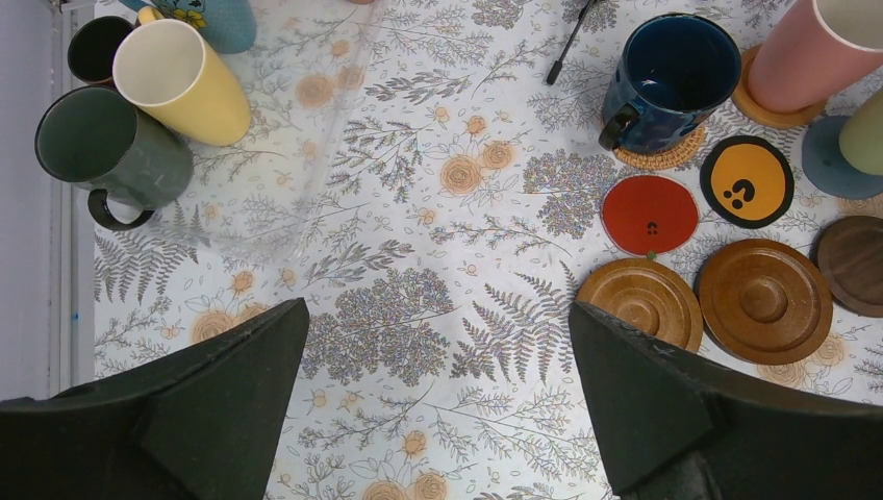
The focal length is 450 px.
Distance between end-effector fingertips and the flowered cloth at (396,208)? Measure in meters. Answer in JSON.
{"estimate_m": 0.30}
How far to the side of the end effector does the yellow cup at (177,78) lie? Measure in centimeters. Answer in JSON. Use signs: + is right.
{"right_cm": -25}
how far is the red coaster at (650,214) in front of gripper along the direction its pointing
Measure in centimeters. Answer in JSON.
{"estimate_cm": 21}
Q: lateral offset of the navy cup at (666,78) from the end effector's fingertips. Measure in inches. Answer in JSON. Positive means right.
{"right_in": 8}
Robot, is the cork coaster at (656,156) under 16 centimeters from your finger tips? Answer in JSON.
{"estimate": false}
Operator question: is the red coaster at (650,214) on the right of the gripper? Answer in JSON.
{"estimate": true}
